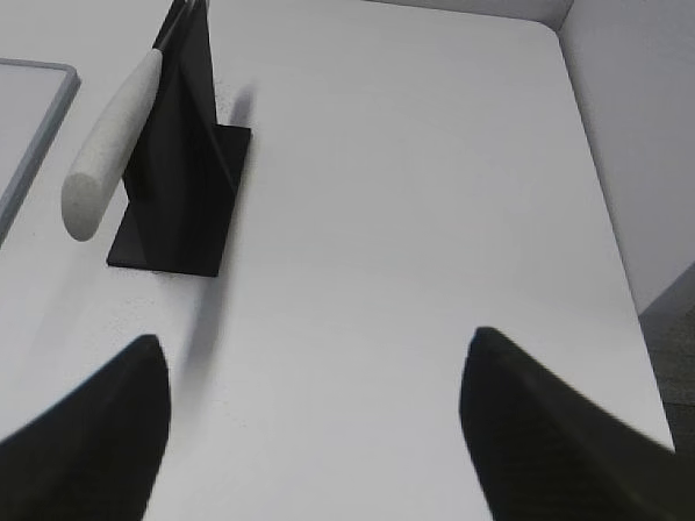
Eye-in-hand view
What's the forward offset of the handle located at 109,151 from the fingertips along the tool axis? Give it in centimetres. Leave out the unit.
17.2
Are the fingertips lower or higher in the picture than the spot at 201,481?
higher
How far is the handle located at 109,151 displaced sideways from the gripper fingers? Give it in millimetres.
96 left
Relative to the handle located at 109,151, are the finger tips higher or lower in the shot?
lower
